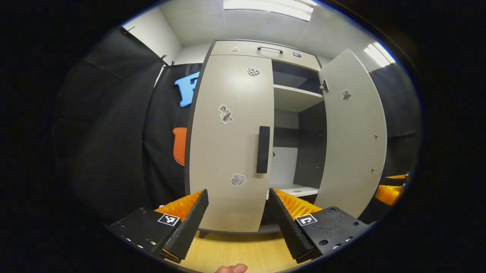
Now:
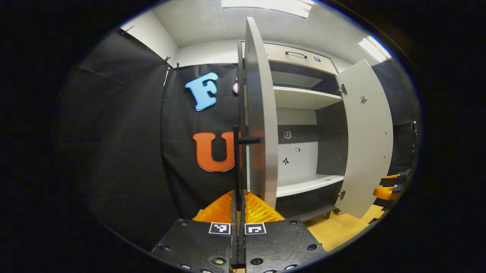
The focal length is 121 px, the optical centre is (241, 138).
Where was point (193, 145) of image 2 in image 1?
[171, 138]
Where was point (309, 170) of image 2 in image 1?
[284, 179]
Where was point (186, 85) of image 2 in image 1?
[176, 82]
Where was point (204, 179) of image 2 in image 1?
[176, 172]
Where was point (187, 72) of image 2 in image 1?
[179, 70]
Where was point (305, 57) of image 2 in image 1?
[281, 52]
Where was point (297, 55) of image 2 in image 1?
[273, 50]
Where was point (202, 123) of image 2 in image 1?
[183, 118]
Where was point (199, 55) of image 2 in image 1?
[196, 54]
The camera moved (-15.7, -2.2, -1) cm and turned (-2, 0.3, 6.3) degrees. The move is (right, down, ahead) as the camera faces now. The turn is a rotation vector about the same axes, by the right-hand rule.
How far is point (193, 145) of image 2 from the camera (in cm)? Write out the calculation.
In image 1: (171, 138)
Lens distortion: too large to triangulate
Estimated depth ~ 68.1 cm
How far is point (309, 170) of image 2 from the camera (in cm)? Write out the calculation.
In image 1: (284, 179)
Lens distortion: too large to triangulate
Estimated depth ~ 66.2 cm
